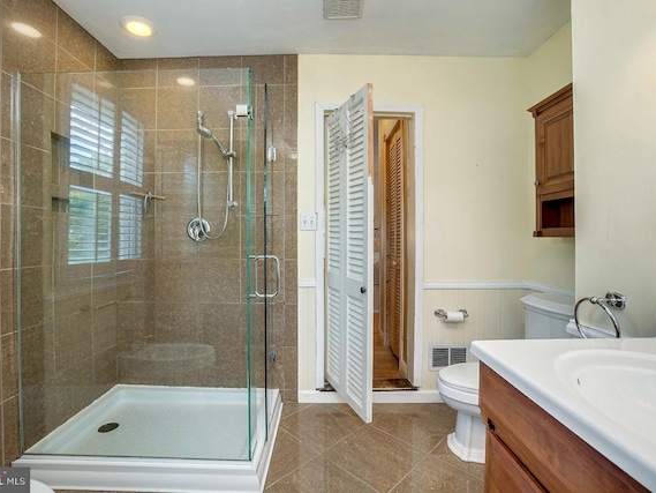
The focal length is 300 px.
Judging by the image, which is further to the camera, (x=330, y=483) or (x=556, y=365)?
(x=330, y=483)

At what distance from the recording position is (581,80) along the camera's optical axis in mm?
1215

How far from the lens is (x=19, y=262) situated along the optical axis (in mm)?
1378

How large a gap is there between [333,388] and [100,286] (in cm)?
160

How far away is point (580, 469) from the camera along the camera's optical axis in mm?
508

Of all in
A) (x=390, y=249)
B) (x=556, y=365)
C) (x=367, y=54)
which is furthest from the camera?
(x=390, y=249)

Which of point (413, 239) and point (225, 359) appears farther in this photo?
point (413, 239)

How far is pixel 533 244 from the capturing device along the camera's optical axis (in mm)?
2052

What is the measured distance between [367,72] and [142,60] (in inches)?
61.3

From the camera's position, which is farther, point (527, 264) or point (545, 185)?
point (527, 264)

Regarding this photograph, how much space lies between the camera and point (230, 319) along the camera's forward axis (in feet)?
6.09

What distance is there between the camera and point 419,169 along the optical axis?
2.07 m

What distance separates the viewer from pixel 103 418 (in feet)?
5.38

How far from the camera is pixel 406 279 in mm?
2410

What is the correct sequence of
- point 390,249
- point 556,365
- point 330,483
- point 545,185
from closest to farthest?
1. point 556,365
2. point 330,483
3. point 545,185
4. point 390,249

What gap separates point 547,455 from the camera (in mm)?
583

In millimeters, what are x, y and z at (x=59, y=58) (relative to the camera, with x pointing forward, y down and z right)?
(1623, -1037, -1485)

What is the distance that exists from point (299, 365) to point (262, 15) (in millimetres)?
2146

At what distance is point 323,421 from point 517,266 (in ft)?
5.40

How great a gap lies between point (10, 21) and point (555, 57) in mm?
2875

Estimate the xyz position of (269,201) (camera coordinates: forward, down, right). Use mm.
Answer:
(2003, -299, -395)

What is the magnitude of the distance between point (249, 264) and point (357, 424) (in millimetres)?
1171

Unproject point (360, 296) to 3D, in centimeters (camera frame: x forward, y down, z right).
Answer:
(171, 28, 18)
